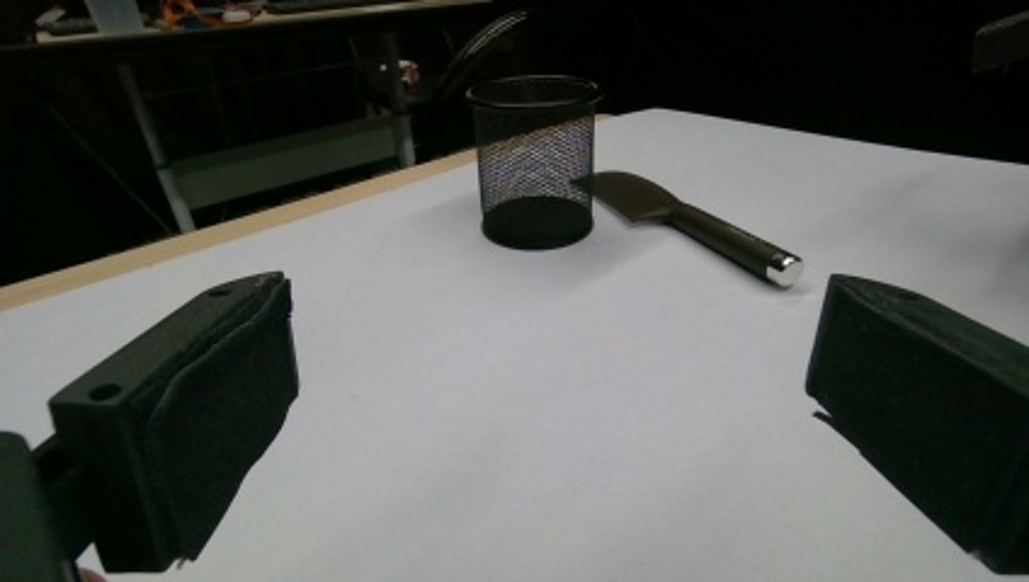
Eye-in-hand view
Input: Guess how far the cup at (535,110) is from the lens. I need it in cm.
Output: About 31.0 cm.
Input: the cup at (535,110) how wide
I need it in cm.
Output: About 7.6 cm.
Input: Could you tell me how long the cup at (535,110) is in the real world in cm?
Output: About 12.1 cm.
